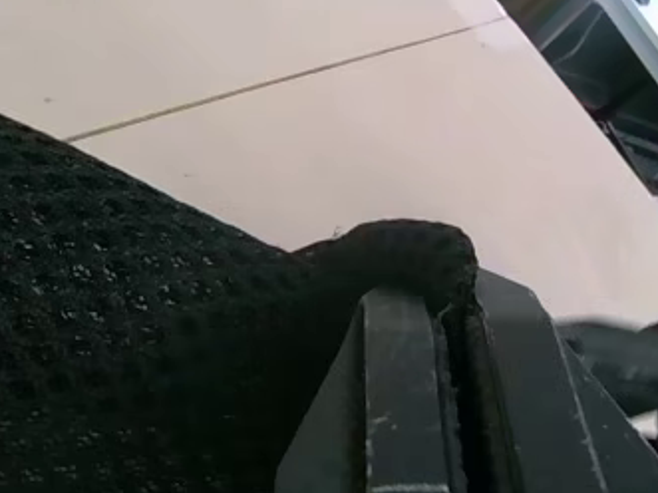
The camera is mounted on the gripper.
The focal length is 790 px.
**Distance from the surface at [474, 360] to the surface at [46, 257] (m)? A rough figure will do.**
0.06 meters.

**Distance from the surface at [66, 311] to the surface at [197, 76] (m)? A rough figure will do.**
0.21 meters.

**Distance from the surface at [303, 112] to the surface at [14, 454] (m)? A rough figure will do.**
0.25 meters.

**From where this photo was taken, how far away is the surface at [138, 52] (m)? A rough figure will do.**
0.29 meters.

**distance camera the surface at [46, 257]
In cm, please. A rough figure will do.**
11 centimeters.

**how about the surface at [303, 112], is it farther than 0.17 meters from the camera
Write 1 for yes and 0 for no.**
1

